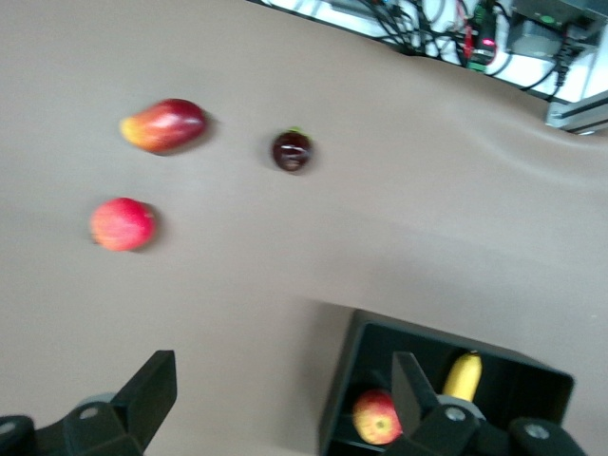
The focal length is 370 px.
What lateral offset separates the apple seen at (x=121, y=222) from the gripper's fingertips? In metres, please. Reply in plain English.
Measured sideways from the fingers, the position of the apple seen at (x=121, y=222) is 0.249 m to the left.
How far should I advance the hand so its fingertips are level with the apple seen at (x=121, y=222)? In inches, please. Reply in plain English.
Counting only the direction the gripper points, the apple seen at (x=121, y=222) is ahead of the jaw tips by 13.8 in.
